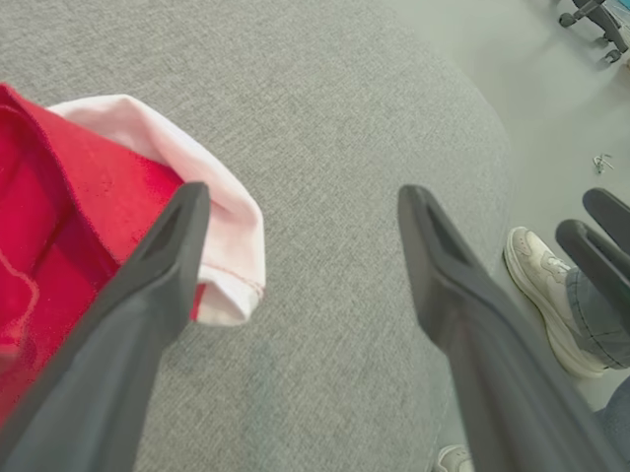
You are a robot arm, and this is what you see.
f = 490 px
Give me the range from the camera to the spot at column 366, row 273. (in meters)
About 0.224 meters

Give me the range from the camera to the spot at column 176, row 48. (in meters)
About 0.209 meters

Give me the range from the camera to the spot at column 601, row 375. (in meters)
About 0.859 meters

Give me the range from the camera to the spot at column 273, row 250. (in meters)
About 0.193 meters

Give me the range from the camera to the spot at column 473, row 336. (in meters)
About 0.075 meters

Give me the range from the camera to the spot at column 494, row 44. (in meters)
About 1.658 meters

